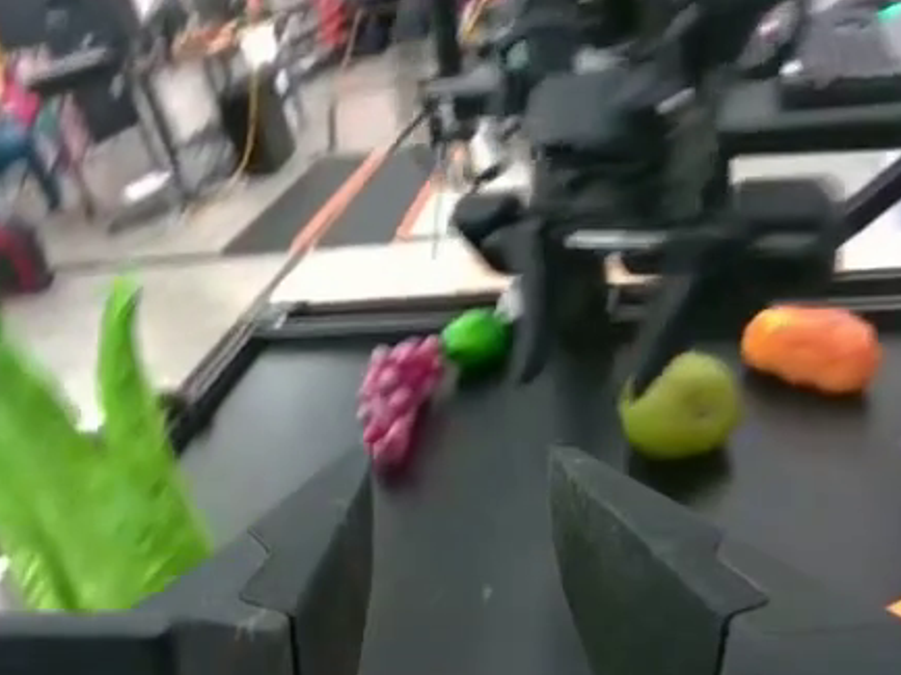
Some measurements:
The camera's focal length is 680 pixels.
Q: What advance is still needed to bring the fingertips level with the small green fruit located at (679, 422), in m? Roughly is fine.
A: Around 0.31 meters to go.
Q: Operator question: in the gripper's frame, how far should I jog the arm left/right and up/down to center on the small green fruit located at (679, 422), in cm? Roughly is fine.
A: Move 17 centimeters to the right and 14 centimeters down.
